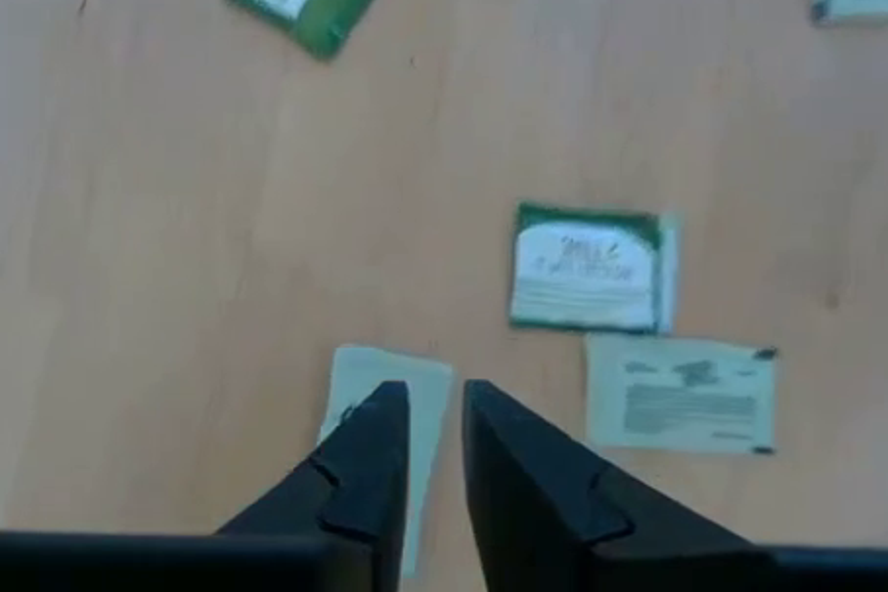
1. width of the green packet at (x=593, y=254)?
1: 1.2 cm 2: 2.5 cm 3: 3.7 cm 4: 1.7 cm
3
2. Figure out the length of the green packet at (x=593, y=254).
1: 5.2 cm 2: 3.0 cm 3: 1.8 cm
1
